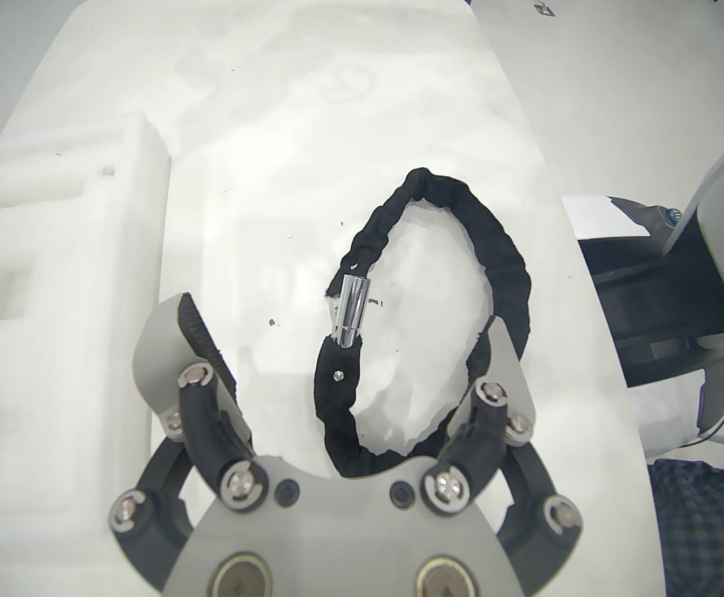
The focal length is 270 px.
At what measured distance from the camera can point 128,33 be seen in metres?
0.31

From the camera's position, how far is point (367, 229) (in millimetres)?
226

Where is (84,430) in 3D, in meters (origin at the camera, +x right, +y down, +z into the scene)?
(-0.151, 0.073, 0.144)

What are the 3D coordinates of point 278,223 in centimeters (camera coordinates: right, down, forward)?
(-6.0, -7.0, 23.7)

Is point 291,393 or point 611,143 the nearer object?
point 291,393

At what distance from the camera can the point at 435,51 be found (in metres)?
0.34

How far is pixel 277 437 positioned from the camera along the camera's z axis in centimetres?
18.1

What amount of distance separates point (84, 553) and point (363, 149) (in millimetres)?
372

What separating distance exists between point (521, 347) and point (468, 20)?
0.49 metres

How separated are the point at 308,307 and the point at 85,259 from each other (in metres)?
0.16

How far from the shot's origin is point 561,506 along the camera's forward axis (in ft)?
0.20

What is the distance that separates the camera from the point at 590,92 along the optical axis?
1341 millimetres

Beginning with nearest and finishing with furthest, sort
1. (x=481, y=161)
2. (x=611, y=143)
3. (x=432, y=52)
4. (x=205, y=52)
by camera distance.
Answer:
(x=481, y=161), (x=205, y=52), (x=432, y=52), (x=611, y=143)

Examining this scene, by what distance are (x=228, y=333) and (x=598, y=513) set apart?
30.2 cm

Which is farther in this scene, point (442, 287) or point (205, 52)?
point (205, 52)

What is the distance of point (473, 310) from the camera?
22.4 cm

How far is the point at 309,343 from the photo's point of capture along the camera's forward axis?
20.4cm

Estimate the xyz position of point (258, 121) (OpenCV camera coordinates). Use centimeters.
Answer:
(-9.2, -19.0, 27.6)

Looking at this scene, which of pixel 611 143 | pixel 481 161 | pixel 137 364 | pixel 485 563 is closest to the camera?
pixel 485 563

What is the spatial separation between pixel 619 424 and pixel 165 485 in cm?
30.2

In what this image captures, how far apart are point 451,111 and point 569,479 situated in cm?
37.0

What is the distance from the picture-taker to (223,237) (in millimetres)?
229

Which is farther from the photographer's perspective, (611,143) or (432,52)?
(611,143)
